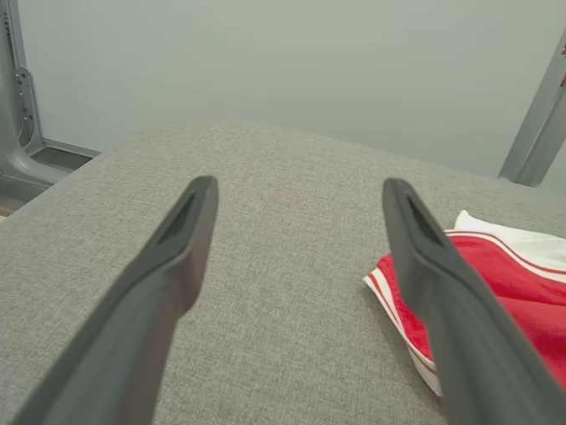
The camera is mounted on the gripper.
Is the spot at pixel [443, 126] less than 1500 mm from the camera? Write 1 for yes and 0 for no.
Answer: 1
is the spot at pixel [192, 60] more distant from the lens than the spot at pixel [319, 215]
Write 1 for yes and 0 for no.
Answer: 1
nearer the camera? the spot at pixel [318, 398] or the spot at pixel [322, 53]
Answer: The spot at pixel [318, 398].
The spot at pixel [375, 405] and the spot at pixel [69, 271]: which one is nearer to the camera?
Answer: The spot at pixel [375, 405].
